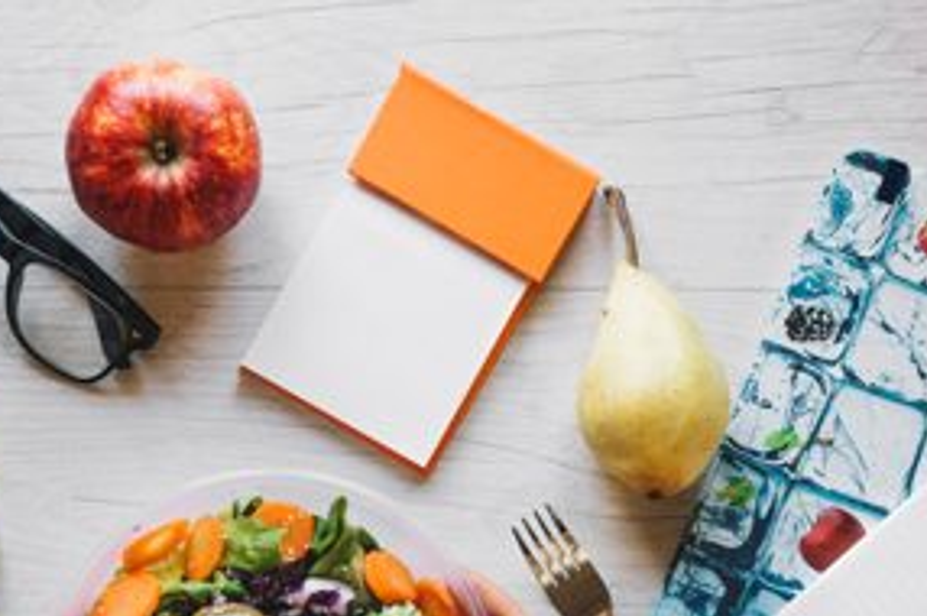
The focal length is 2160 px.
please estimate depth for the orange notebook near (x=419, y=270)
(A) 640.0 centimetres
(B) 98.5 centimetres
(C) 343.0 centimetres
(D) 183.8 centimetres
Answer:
B
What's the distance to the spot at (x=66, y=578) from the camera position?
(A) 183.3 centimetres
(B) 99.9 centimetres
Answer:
B
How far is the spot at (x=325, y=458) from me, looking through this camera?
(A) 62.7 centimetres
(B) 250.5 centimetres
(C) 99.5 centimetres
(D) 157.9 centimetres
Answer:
C
